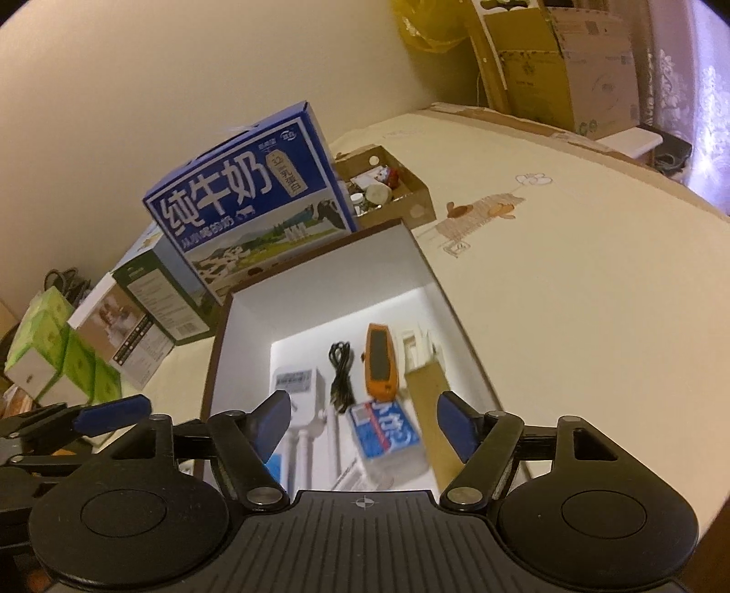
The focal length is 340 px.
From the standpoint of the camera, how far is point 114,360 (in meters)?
0.493

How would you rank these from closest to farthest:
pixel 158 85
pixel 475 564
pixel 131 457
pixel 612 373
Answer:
pixel 475 564 → pixel 131 457 → pixel 612 373 → pixel 158 85

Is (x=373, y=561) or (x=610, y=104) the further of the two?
(x=610, y=104)

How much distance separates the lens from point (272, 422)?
0.360 ft

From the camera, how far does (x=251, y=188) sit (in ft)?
1.146

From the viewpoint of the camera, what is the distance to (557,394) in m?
0.302

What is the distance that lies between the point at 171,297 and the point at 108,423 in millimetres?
393

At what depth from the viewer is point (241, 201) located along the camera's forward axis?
1.178 feet

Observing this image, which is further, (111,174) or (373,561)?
(111,174)

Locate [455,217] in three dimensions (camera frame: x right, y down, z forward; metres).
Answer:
(0.158, -0.170, 0.563)

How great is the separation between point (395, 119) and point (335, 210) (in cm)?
94.7

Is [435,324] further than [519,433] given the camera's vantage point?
Yes

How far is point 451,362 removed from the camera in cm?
36.6

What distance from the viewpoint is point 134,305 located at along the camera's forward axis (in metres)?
0.520

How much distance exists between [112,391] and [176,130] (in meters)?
0.852

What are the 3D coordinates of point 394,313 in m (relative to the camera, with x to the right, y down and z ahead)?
(0.040, -0.003, 0.453)

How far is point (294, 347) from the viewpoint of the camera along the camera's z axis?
0.473 m

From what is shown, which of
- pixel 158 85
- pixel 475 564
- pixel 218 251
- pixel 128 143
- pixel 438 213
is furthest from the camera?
pixel 128 143

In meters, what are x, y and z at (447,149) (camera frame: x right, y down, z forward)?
(0.211, -0.421, 0.776)

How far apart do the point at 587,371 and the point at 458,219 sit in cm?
34.9

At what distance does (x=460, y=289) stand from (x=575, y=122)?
2.202ft

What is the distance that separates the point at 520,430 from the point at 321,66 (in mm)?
1244

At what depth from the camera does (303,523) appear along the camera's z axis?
0.164ft
